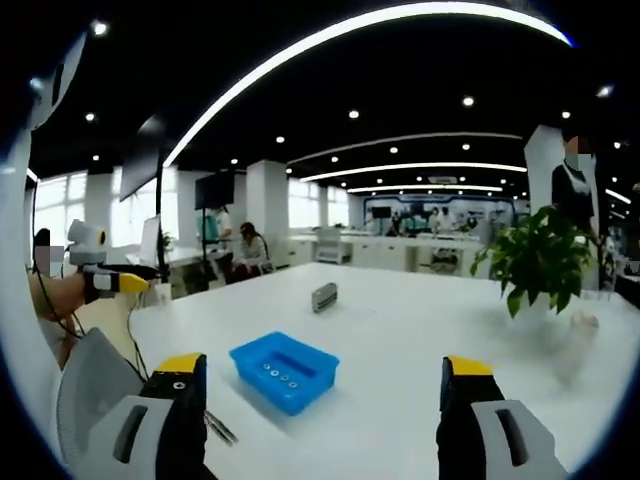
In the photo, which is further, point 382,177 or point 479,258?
point 382,177

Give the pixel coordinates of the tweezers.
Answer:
(220, 427)

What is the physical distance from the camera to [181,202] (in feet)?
12.043

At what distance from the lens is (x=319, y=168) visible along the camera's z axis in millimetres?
5257

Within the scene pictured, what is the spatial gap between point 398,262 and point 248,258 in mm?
1875

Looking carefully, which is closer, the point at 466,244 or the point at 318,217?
the point at 466,244

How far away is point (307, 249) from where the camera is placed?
3587 millimetres

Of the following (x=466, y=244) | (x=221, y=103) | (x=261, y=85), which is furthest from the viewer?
(x=466, y=244)

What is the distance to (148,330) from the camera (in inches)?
17.12

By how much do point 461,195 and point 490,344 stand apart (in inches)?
217.51

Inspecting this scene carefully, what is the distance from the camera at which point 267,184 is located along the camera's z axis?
160.41 inches

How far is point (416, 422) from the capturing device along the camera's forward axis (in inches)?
8.40

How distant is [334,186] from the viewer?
5613 millimetres

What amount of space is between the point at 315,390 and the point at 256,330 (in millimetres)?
293

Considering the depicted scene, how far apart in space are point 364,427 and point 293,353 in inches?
8.16

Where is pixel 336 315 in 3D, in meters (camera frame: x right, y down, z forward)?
(0.041, 0.178, 0.618)

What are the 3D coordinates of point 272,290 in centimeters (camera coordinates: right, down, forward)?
(-21.0, 14.3, 85.8)

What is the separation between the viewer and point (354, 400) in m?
0.280
